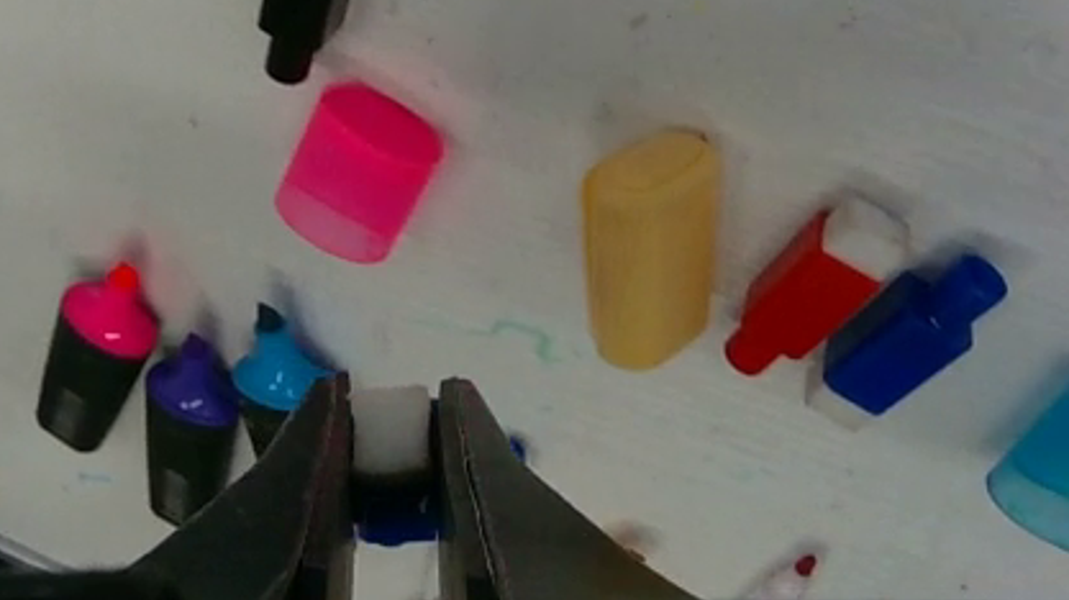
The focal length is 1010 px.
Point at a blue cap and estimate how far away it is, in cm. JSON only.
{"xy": [275, 375], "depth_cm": 24.2}
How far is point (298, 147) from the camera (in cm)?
19.9
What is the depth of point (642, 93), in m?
0.171
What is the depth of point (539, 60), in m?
0.176
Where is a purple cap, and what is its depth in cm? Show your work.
Position in the image: (190, 388)
Endpoints: (167, 357), (227, 428)
Span in the image = √((227 - 167)² + (428 - 357)²) = 93 px
True span ≈ 2.4 cm
Distance = focal length × true span / span in the image = 1010 × 2.4 / 93 = 26.1 cm
